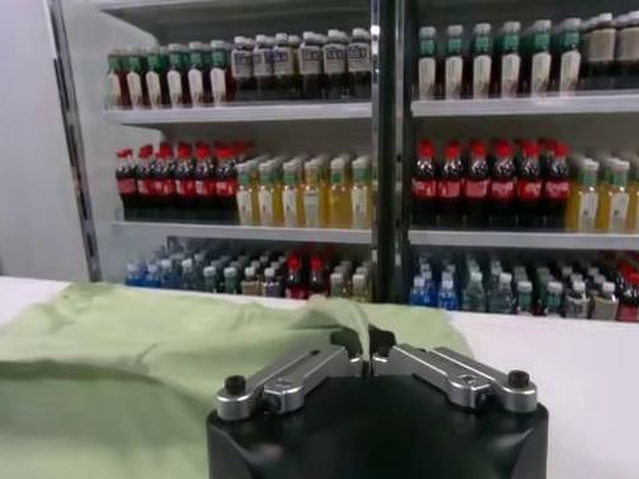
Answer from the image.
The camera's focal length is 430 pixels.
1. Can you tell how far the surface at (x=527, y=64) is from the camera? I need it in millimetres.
1103 mm.
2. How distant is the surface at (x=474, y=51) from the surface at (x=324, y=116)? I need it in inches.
17.3 in.
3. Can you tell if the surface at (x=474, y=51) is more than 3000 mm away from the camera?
No.
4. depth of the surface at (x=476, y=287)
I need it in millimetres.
1187 mm.
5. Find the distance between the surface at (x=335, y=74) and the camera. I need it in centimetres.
123.9 cm.
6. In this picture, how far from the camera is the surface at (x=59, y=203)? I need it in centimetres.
231.7 cm.
